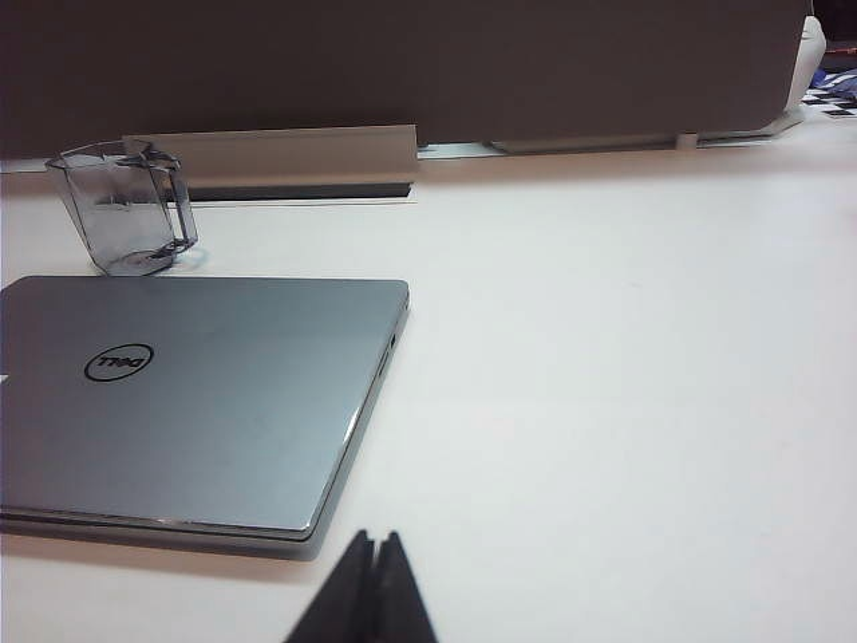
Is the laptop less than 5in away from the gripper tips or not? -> No.
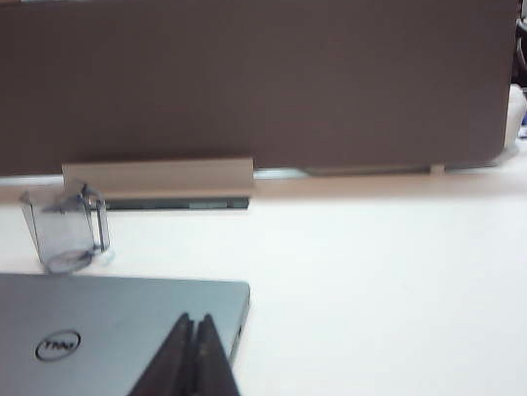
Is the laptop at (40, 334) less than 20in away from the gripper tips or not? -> Yes.
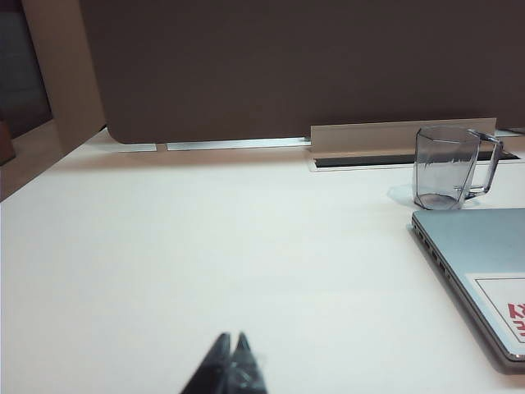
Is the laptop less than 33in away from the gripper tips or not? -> Yes.
